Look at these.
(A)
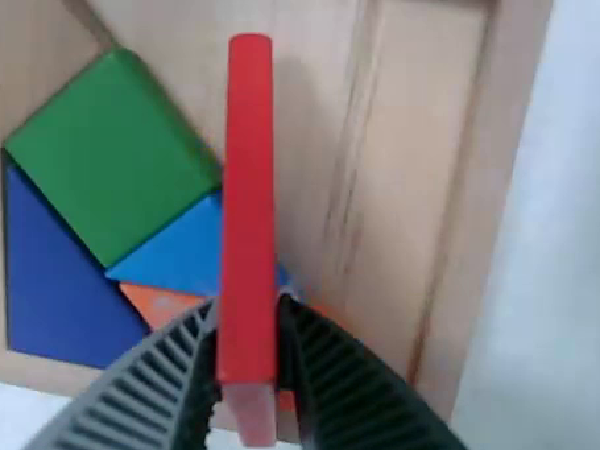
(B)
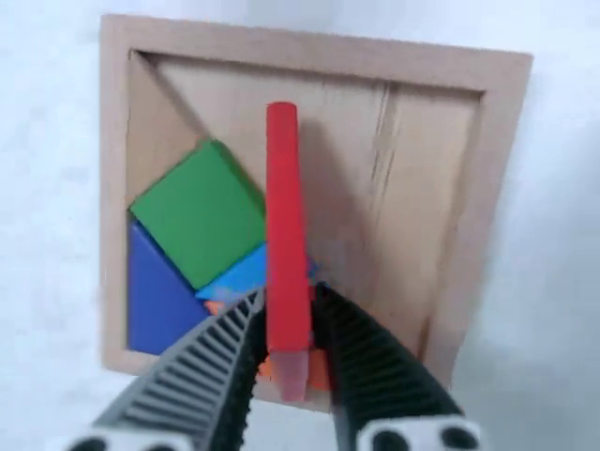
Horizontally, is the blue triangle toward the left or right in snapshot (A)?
Left
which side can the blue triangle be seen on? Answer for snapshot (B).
Left
